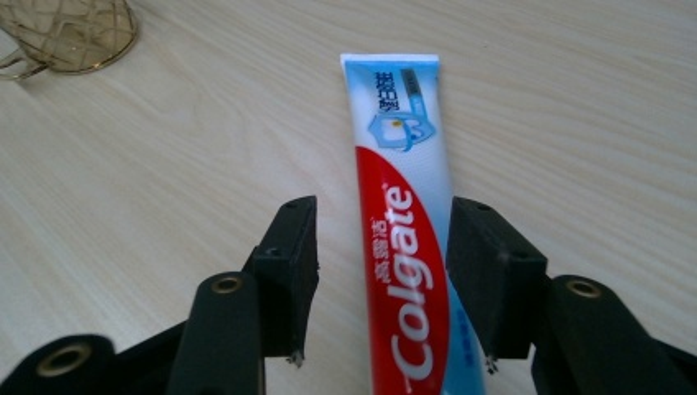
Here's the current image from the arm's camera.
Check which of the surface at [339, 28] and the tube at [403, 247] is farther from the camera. the surface at [339, 28]
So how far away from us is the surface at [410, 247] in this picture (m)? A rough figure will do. around 0.14m
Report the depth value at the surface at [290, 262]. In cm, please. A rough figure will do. around 7cm
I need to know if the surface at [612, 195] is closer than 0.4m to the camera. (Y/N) Y
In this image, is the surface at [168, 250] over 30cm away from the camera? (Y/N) N
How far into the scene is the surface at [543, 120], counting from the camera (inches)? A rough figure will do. around 8in
